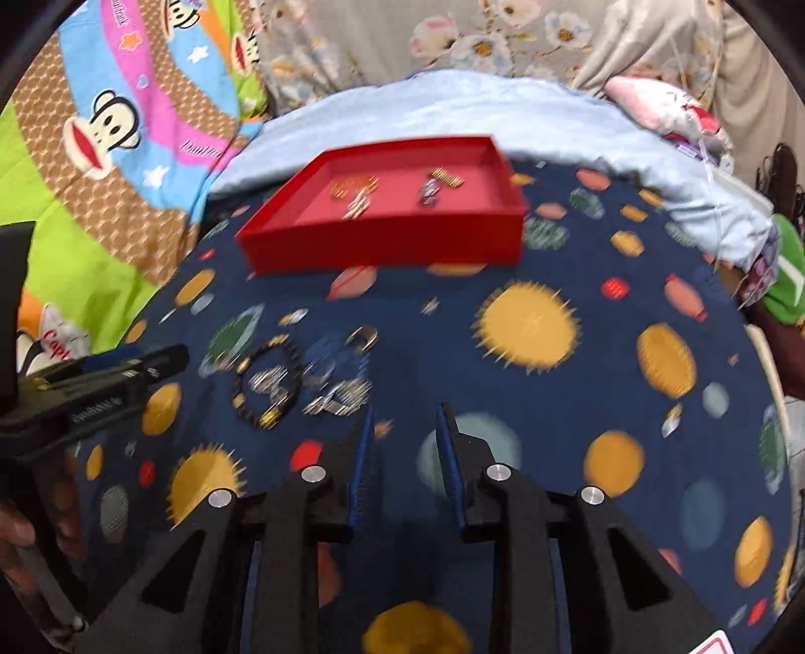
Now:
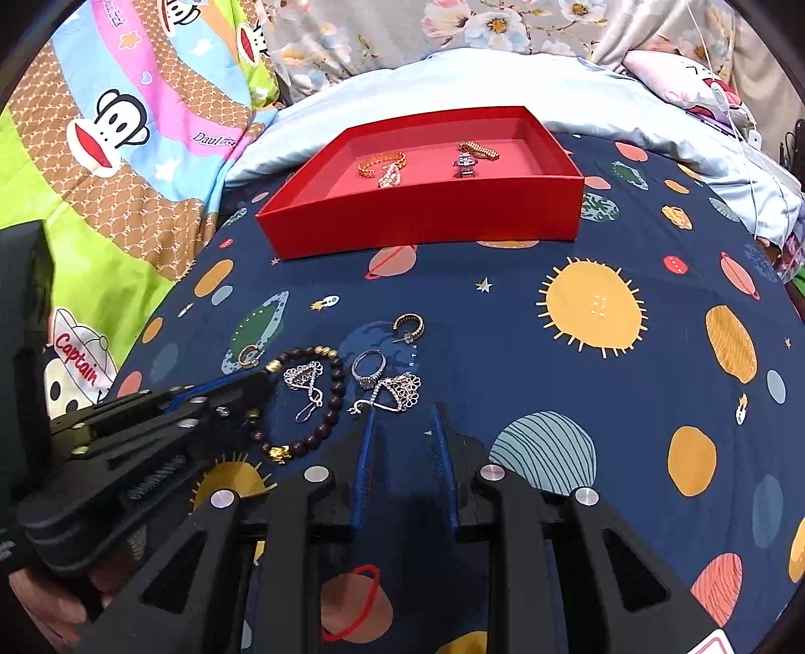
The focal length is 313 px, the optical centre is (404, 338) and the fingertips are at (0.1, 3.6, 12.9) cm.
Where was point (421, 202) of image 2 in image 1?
[382, 232]
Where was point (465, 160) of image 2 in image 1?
[428, 189]
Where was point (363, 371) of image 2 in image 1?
[319, 377]
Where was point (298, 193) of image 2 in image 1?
[275, 213]
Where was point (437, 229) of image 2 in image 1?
[395, 254]
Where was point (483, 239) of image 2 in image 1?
[435, 263]
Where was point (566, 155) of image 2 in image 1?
[520, 187]
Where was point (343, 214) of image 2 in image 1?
[313, 238]
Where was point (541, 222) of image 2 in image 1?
[487, 251]
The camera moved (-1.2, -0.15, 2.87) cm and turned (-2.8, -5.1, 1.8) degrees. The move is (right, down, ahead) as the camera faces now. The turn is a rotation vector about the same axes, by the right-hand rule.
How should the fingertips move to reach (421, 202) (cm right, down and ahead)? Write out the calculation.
Same point in image 1: (382, 232)
Lens distortion: too large to triangulate
Estimated depth ~ 18.9 cm
Right of the camera ~ 1.1 cm
Down from the camera ~ -8.9 cm
From the fingertips = (right, down, depth) - fingertips = (1.1, -8.9, 18.9) - (0.1, 3.6, 12.9) = (1.0, -12.5, 6.0) cm
Would closing now pinch that exact spot? no
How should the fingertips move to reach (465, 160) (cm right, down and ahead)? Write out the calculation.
Same point in image 1: (428, 189)
Lens distortion: too large to triangulate
Estimated depth ~ 26.6 cm
Right of the camera ~ 6.0 cm
Down from the camera ~ -17.5 cm
From the fingertips = (right, down, depth) - fingertips = (6.0, -17.5, 26.6) - (0.1, 3.6, 12.9) = (5.9, -21.1, 13.7) cm
Would closing now pinch that exact spot? no
